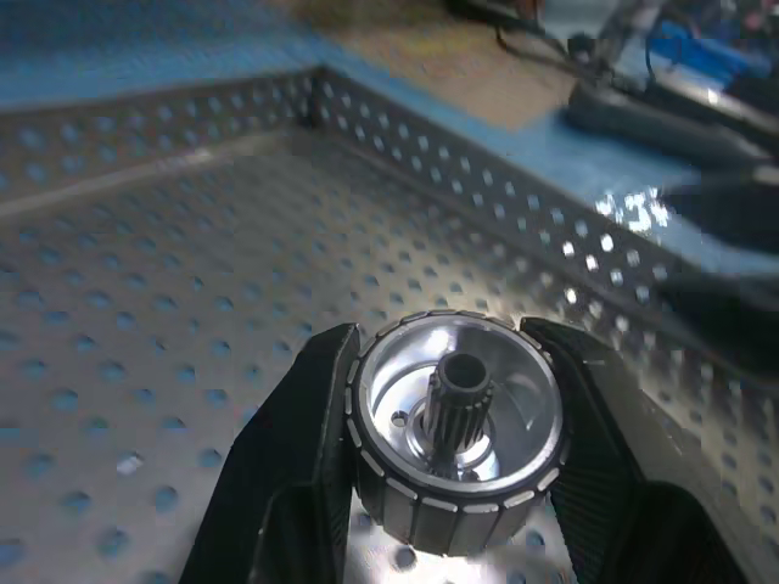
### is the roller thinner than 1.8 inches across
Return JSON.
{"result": true}

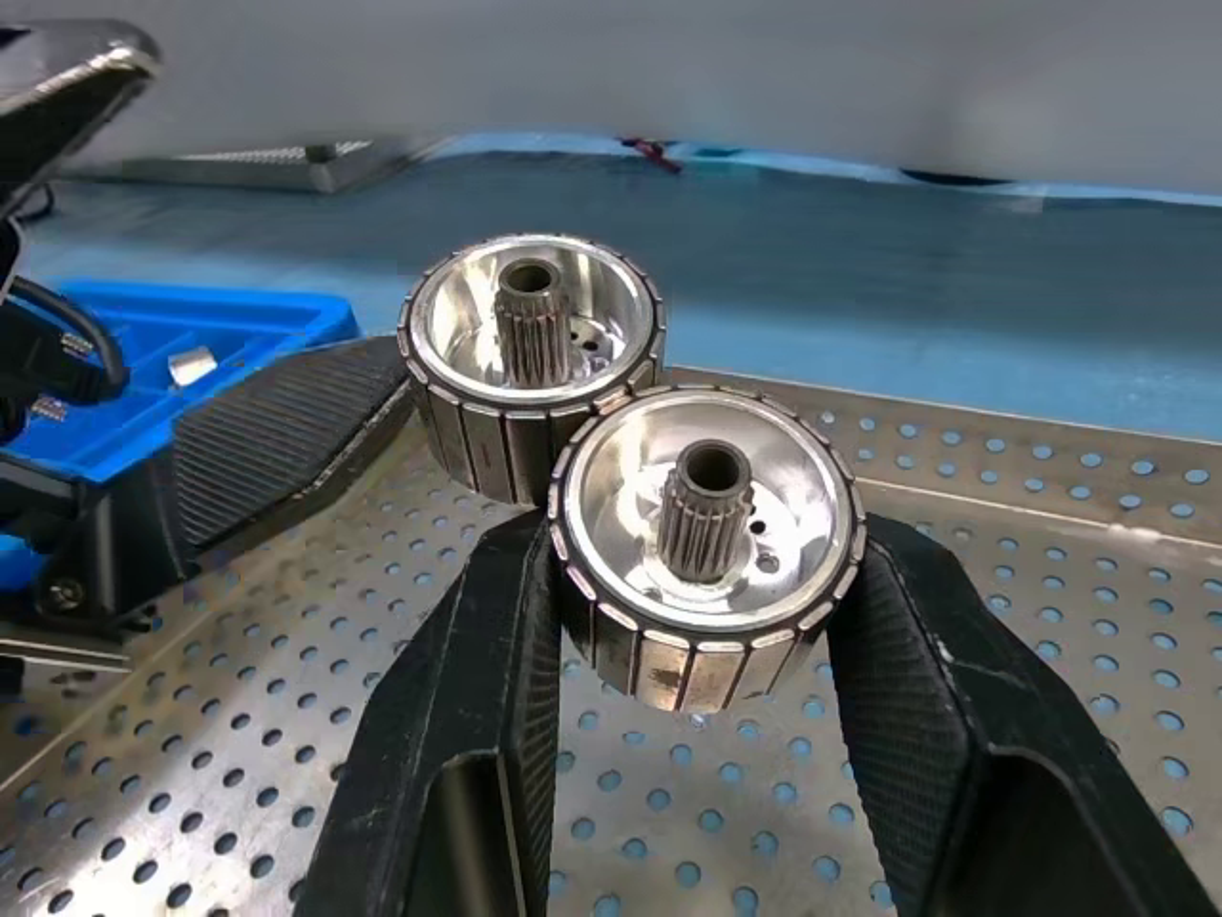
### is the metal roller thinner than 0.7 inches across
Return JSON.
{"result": false}

